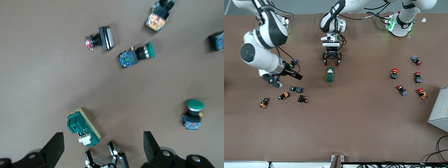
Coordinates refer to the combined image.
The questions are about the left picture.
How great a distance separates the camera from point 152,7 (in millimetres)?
270

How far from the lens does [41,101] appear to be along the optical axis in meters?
0.412

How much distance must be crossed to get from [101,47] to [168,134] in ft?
1.046

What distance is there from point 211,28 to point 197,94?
0.515ft

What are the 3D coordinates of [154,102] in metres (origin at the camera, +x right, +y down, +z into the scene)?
(0.114, 0.049, 0.369)

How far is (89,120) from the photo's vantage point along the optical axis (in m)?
0.418

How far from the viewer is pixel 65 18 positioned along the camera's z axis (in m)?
0.317

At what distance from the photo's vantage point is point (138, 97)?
0.369 m

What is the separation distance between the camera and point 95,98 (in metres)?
0.387

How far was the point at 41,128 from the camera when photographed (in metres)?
0.456

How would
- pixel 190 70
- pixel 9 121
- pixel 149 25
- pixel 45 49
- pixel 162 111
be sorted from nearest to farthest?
pixel 149 25, pixel 190 70, pixel 45 49, pixel 162 111, pixel 9 121

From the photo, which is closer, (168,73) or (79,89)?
(168,73)

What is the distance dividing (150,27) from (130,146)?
1.180 ft

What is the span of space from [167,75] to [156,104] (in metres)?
0.086

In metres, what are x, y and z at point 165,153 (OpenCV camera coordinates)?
(0.041, 0.053, 0.103)

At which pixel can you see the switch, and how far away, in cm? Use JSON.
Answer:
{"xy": [83, 127], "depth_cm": 37.8}

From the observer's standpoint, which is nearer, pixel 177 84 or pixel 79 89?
pixel 177 84

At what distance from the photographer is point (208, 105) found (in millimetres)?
353
